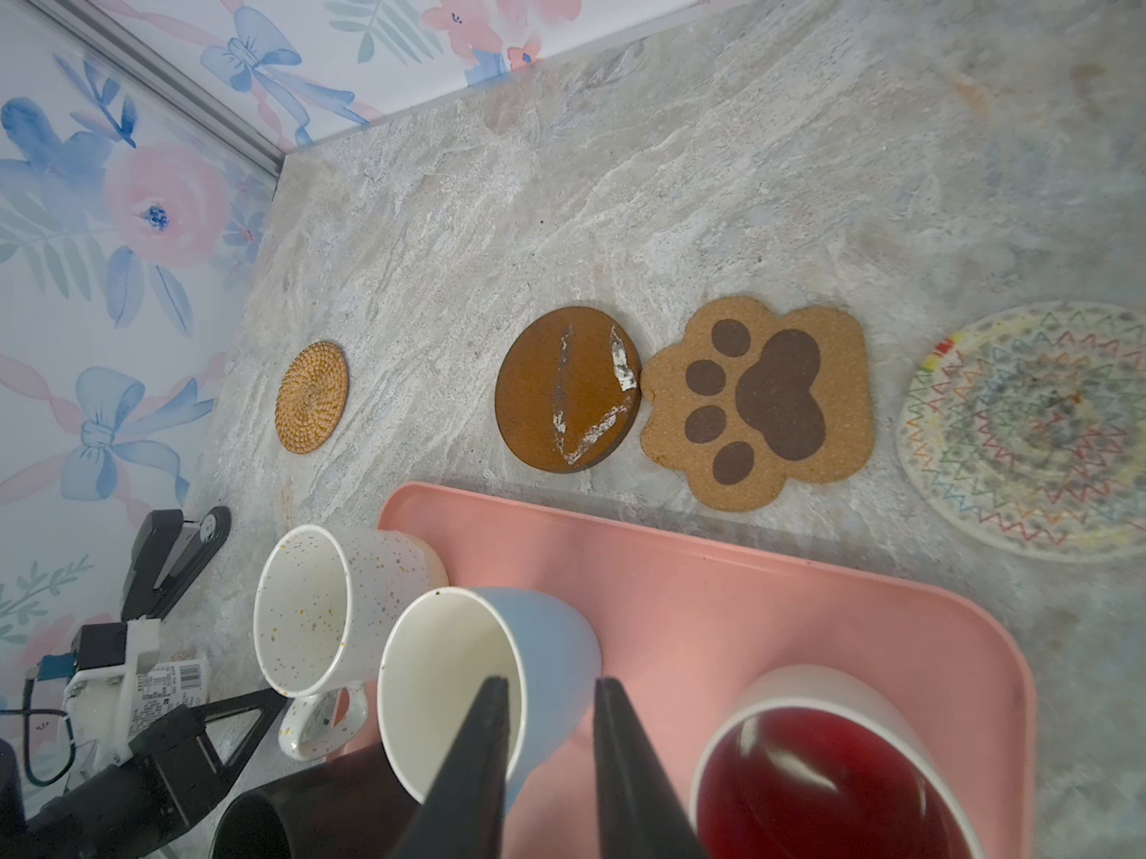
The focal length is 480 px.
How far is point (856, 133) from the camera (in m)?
0.29
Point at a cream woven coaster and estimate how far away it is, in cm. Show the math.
Pixel: (1071, 432)
Endpoints: (1060, 563), (1083, 301)
Span in pixels = √((1083 − 1060)² + (563 − 301)²) = 263 px
Physical span ≈ 10.8 cm
Distance from the camera = focal length × physical span / span in pixels = 480 × 10.8 / 263 = 19.7 cm
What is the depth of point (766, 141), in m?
0.31
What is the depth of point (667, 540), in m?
0.28
